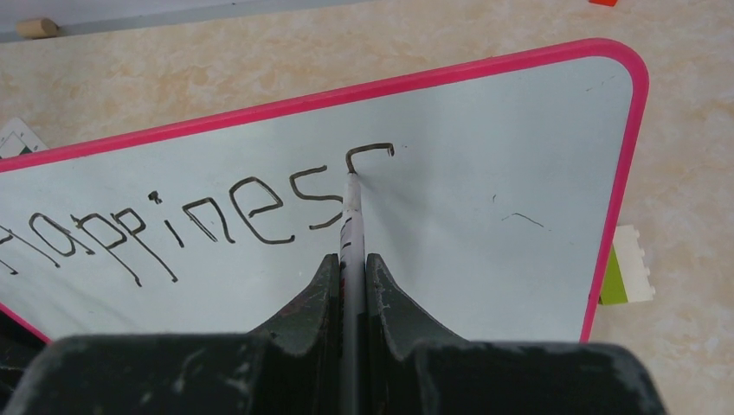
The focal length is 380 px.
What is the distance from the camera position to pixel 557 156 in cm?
17.0

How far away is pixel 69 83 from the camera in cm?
53.1

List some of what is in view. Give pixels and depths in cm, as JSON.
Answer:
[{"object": "slim grey marker", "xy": [353, 216], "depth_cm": 15.6}]

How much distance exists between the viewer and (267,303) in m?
0.252

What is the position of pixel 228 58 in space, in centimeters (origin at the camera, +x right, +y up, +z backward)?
(-18.0, 19.6, -47.9)

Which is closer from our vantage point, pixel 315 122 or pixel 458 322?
pixel 315 122

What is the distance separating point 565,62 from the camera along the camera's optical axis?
5.70 inches

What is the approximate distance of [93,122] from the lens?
508 millimetres

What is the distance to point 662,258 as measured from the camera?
0.335 meters

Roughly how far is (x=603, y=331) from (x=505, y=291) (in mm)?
178

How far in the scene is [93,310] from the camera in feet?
0.902

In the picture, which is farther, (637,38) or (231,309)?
(637,38)

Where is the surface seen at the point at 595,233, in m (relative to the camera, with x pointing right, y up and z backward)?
(0.121, -0.013, -0.198)

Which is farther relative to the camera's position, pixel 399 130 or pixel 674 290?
pixel 674 290

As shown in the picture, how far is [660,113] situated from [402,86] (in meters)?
0.339

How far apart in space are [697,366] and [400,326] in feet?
1.244

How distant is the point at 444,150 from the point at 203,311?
204 millimetres

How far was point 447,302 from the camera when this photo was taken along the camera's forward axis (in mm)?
237
